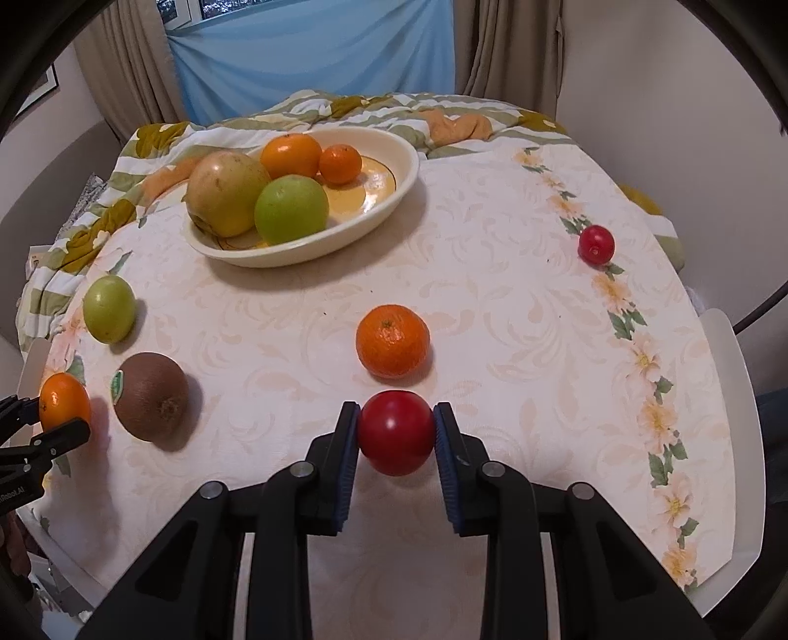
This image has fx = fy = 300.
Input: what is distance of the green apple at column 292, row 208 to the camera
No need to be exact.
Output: 17 centimetres.
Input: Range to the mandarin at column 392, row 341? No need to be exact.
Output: 14 centimetres.
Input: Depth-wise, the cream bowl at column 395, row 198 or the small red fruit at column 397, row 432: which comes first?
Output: The small red fruit.
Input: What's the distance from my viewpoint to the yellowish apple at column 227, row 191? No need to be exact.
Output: 17 centimetres.
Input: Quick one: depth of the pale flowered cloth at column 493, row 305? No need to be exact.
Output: 18 centimetres.
